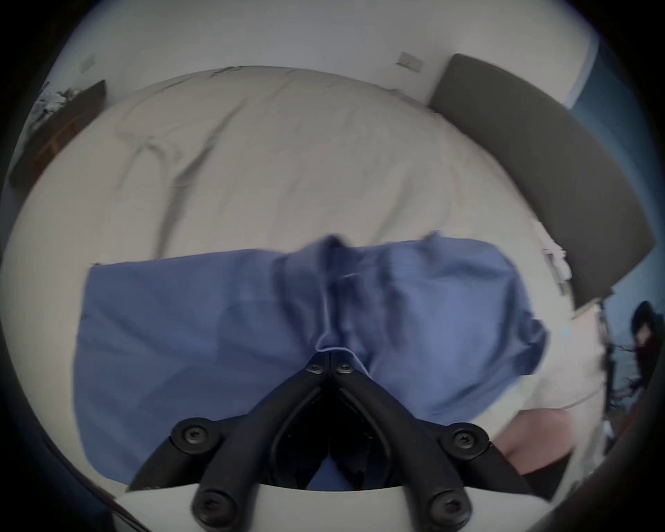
camera range to pixel [227, 213] = 15.0 centimeters
pixel [448, 162] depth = 36.2 centimeters
camera range to pixel [439, 147] = 40.6 centimeters
pixel [421, 205] camera range = 22.8 centimeters
estimated depth of pixel [413, 428] = 4.6 centimeters
pixel [366, 224] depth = 18.3 centimeters
pixel [227, 213] to pixel [439, 147] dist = 52.3 centimeters
pixel [219, 269] depth (from camera) = 12.7 centimeters
